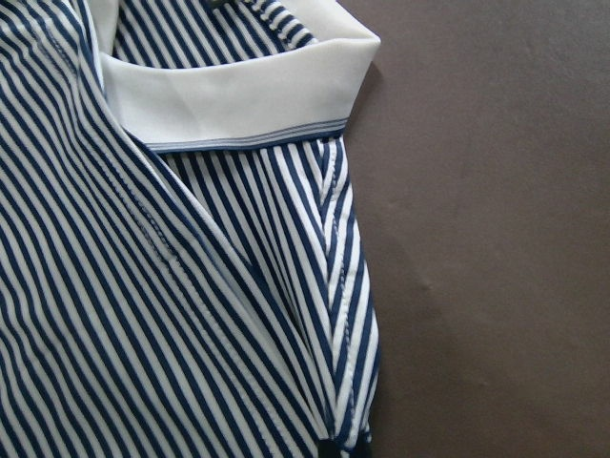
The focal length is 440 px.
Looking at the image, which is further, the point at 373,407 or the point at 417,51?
the point at 417,51

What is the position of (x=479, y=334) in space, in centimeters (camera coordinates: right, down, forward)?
(6.6, 4.0, 16.7)

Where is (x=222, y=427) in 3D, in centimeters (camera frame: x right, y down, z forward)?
(-3.1, 7.4, 16.2)

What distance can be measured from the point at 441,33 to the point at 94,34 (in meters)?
0.16

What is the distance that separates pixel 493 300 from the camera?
169 millimetres

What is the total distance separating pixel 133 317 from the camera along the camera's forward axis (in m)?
0.17

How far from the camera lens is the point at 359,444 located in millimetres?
155

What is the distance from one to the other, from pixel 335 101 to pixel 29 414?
0.573ft

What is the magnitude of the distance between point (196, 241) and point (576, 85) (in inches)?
6.59

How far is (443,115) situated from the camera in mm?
185

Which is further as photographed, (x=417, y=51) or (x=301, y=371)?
(x=417, y=51)

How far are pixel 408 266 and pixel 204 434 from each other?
0.10m

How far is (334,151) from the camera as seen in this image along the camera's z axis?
0.18m

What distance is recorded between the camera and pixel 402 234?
178 millimetres

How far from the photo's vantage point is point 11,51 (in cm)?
20.5

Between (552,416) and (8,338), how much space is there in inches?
8.49

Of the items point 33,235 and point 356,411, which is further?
point 33,235

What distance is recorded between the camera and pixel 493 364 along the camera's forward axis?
0.17 m

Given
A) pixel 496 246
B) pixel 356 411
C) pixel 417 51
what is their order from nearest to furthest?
pixel 356 411, pixel 496 246, pixel 417 51

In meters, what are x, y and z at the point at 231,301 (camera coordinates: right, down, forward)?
(-0.029, 0.028, 0.171)

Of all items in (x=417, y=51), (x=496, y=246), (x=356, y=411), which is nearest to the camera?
(x=356, y=411)

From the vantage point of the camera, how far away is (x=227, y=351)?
16.8cm

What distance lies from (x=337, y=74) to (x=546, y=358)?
0.14 metres
